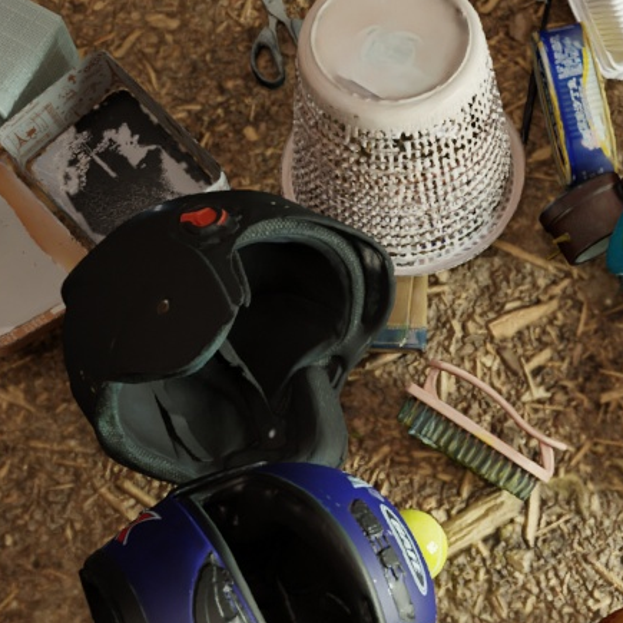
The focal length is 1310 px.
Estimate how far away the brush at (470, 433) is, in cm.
114.5
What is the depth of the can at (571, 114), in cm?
120.9
